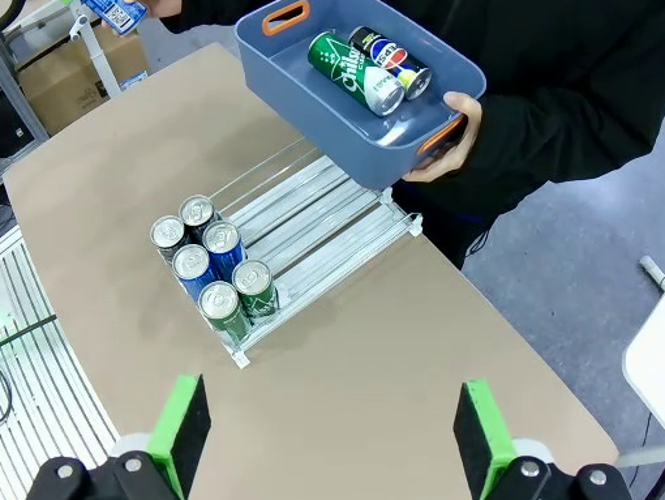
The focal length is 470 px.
### quick check: the green can located at (351, 71) or point (613, 203) closer to cam?
green can located at (351, 71)

### quick check: the dark blue can located at (393, 58) or point (412, 290) closer to cam?
dark blue can located at (393, 58)

### quick check: point (639, 478) or point (101, 236) closer to cam?
point (101, 236)

### quick check: point (346, 229) or point (278, 432) closer to cam?
point (278, 432)

### I'd like the distance from the camera to point (411, 119). (Unit: inches) Digits only.
23.1

### Between point (346, 229) and the dark blue can located at (393, 58), how far is it, in inches? Digits only.
12.5

